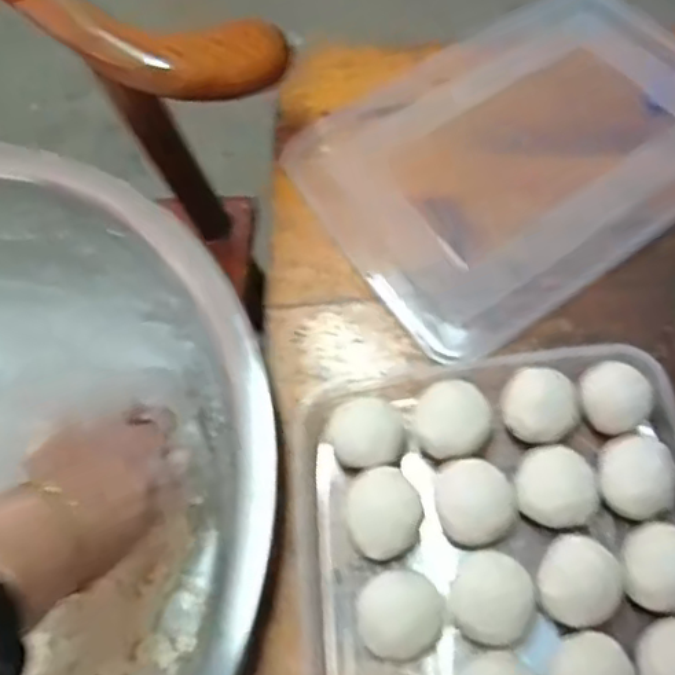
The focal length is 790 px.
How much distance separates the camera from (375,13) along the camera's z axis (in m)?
1.782

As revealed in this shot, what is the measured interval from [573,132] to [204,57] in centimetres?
25.6

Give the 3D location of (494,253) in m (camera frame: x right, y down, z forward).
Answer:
(0.105, -0.056, 0.518)

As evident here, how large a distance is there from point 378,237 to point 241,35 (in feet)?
0.515

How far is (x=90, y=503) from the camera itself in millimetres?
434

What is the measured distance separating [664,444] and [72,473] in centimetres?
32.4

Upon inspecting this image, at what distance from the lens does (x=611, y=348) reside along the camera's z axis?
0.448 meters

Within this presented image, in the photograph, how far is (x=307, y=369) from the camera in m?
0.507

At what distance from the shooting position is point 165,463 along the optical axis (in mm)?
508

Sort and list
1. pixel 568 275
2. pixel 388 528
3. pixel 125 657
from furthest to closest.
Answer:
pixel 125 657 → pixel 568 275 → pixel 388 528

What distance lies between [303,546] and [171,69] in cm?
29.3

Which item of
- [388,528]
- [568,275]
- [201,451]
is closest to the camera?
[388,528]

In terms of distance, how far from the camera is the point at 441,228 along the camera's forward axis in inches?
20.88

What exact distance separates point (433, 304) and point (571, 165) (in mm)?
139

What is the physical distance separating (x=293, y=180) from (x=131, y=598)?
297 mm

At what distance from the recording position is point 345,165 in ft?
1.792

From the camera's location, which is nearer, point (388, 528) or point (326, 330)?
point (388, 528)

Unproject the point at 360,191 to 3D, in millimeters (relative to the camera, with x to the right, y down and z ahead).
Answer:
(16, -101, 539)

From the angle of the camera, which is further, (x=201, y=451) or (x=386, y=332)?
(x=201, y=451)

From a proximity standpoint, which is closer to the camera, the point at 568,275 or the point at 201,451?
the point at 568,275

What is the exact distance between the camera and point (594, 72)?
0.540 m

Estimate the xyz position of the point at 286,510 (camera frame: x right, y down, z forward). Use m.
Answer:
(-0.027, 0.095, 0.461)

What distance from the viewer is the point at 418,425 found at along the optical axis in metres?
0.459
